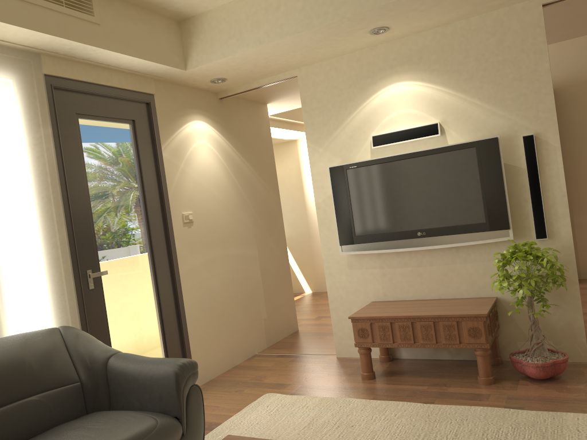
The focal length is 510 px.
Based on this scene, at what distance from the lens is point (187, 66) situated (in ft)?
13.5

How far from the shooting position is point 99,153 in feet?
12.2

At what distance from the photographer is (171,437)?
250cm

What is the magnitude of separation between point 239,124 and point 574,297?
11.2 feet

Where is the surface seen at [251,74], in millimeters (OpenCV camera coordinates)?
(-368, -1286, 4500)

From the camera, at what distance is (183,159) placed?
14.5ft

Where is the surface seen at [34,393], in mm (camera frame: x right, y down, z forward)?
(-1308, 877, 2563)

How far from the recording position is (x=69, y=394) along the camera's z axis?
2.71 meters

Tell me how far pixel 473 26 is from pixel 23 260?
11.4 ft

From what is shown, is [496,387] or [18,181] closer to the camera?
[18,181]

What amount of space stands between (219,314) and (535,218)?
2.74 meters

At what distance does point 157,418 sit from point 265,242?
3023 millimetres

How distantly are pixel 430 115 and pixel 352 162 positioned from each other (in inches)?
28.2

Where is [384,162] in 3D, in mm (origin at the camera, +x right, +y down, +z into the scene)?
(730, -463, 4082)

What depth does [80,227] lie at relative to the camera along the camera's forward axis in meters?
3.46

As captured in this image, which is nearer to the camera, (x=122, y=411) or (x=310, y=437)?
(x=122, y=411)

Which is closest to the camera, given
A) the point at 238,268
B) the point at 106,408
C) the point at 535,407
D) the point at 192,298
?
the point at 106,408

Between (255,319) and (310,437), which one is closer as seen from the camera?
(310,437)

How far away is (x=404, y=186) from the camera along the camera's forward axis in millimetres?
4017

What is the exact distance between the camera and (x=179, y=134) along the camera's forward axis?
4.41 meters

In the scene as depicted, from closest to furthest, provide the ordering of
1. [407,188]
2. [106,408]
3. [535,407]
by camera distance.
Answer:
[106,408] → [535,407] → [407,188]

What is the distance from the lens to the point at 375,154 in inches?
167

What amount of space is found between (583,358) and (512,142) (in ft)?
5.32
